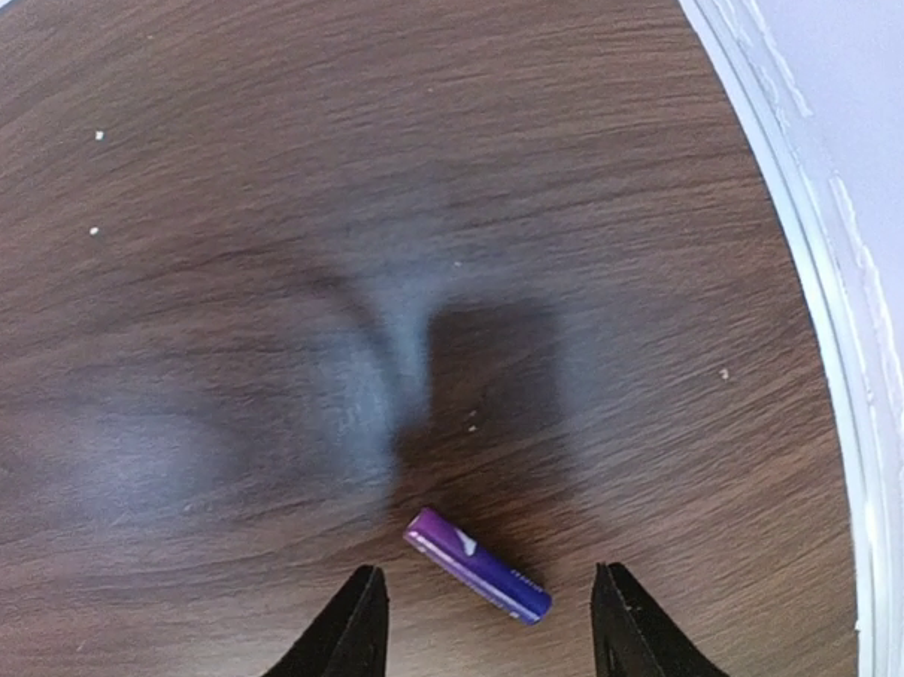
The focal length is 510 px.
### With a tolerance of 30 mm, is the gripper pointed at the slim purple cylindrical battery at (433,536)? Return a boolean.
True

### Depth reading at the slim purple cylindrical battery?
119 mm.

